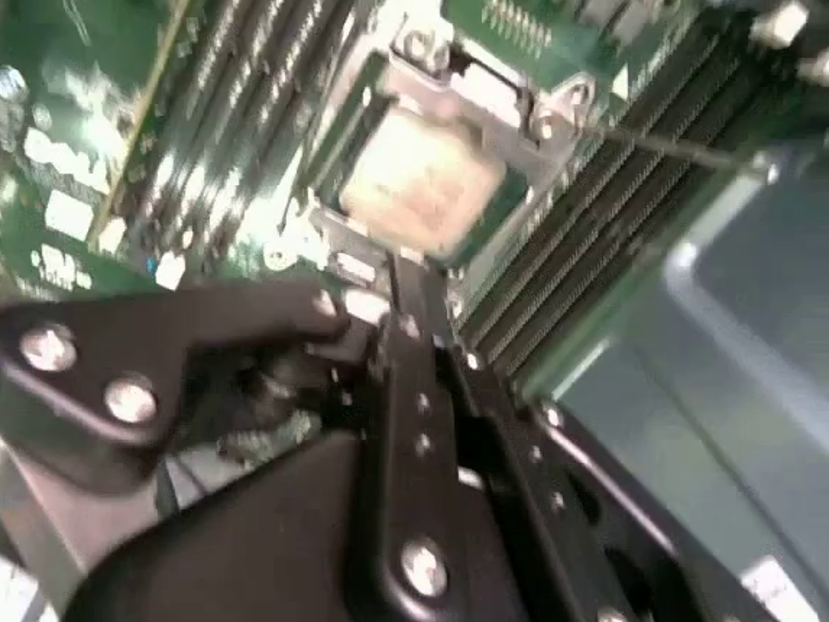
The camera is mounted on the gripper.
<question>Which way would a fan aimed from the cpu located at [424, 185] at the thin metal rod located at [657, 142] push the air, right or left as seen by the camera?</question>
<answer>Right.</answer>
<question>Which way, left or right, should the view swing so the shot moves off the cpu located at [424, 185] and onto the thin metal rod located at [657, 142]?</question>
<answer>Right.</answer>
